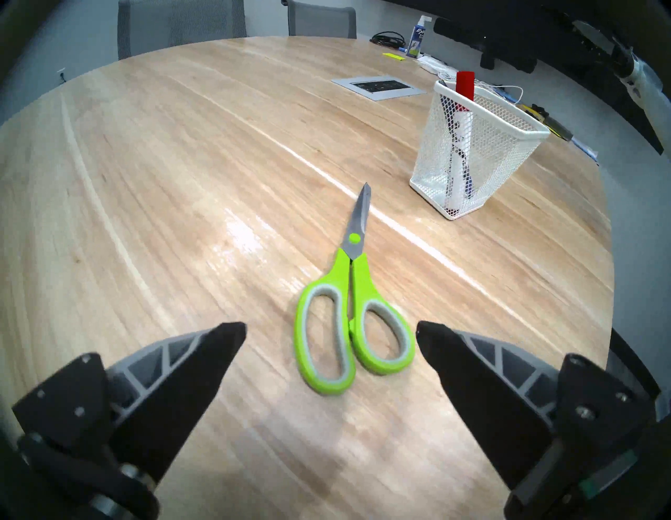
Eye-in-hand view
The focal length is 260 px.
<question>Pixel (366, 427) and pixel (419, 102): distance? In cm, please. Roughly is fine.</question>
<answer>61 centimeters</answer>
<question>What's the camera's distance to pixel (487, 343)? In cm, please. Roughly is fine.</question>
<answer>8 centimeters</answer>
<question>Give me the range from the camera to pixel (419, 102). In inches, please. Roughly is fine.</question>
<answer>21 inches</answer>
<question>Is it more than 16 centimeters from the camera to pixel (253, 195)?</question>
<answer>yes</answer>
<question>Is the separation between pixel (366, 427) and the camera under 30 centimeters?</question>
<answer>yes</answer>
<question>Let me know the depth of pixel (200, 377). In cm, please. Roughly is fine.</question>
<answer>8 centimeters</answer>
